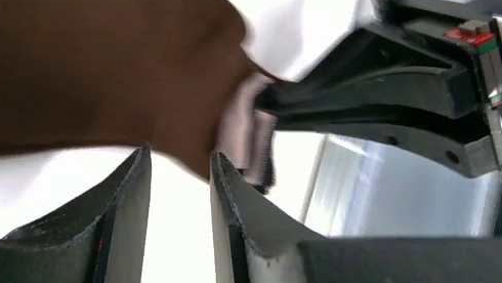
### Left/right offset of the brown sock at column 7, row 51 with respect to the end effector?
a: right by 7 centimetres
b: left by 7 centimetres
b

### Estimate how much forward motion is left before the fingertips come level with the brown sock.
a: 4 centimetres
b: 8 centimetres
a

